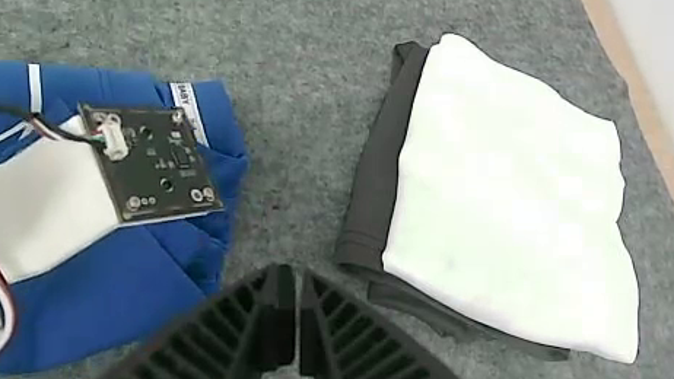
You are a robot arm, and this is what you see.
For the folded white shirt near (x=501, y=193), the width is 5 in.
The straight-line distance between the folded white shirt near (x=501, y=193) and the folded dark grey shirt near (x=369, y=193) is 3 in.
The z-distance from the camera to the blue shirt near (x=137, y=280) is 11 in.
